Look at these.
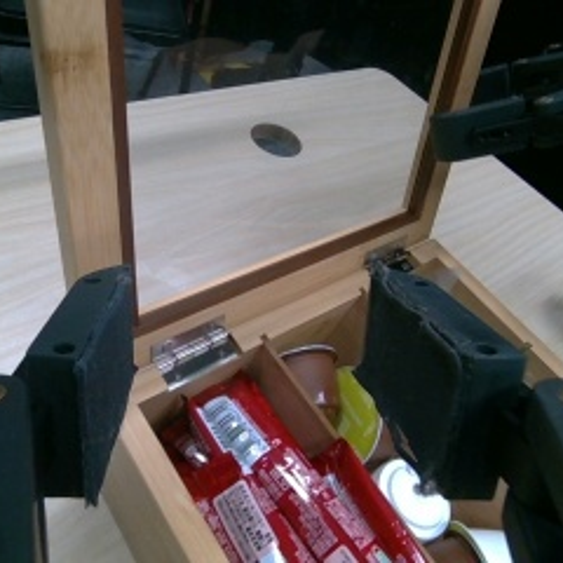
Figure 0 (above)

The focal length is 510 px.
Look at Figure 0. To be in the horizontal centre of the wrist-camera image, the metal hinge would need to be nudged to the right.
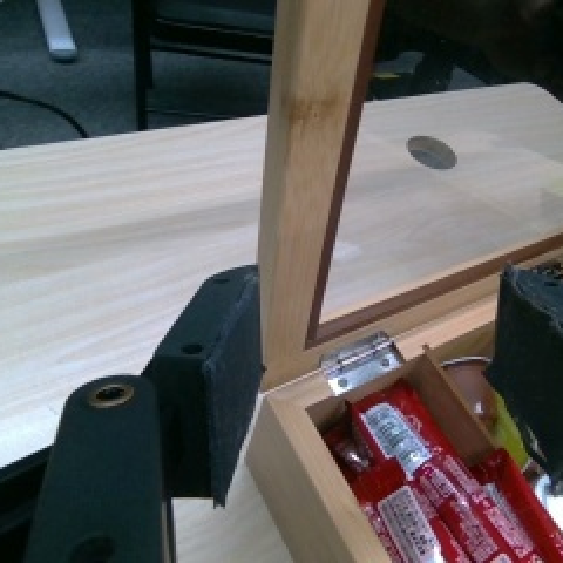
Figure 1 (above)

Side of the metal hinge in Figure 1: right.
